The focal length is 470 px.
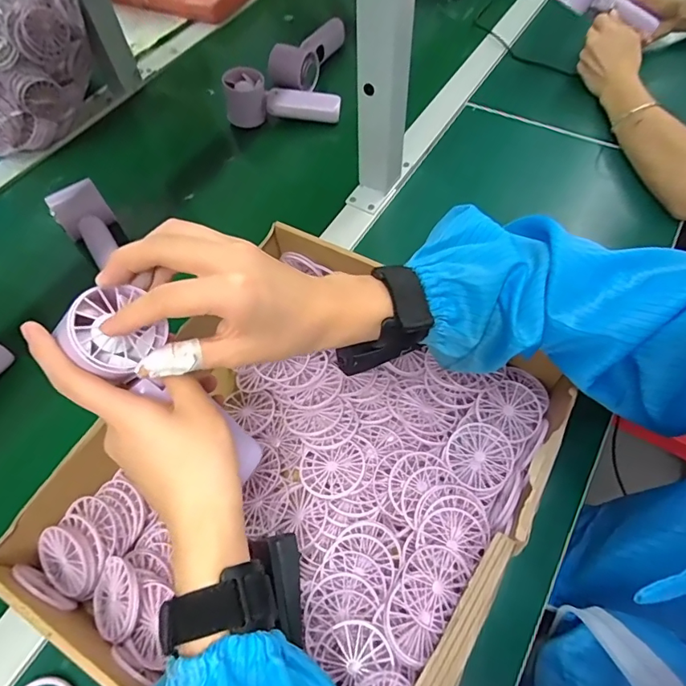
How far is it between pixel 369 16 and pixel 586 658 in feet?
1.660

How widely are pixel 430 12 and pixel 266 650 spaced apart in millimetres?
997

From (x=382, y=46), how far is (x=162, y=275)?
12.28 inches

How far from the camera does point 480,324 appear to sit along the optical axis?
0.316 metres

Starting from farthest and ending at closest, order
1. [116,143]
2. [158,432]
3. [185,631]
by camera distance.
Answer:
[116,143] → [158,432] → [185,631]

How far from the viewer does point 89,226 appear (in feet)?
1.714

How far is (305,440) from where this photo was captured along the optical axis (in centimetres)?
38.2

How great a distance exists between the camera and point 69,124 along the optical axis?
64.4 cm

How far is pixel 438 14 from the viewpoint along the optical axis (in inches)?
33.66

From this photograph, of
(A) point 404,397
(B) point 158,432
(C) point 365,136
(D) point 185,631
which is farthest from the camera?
(C) point 365,136

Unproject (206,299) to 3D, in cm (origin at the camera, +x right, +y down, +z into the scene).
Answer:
(-7.3, -2.4, 25.5)

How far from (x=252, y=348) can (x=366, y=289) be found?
0.089 m

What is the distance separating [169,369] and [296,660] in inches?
6.62

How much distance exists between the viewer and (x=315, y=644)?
0.305m

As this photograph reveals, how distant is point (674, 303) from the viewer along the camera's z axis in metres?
0.285

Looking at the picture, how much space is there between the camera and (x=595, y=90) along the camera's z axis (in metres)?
0.648

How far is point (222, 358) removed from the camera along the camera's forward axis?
0.915 ft

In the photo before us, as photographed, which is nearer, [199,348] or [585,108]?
[199,348]

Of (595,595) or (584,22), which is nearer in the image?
(595,595)

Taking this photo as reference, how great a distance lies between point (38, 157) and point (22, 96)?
0.251ft

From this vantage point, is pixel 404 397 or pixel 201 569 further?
pixel 404 397

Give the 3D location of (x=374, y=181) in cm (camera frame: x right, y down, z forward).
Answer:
(3.7, -18.9, 55.3)

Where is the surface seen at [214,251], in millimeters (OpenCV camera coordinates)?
(-72, -51, 265)
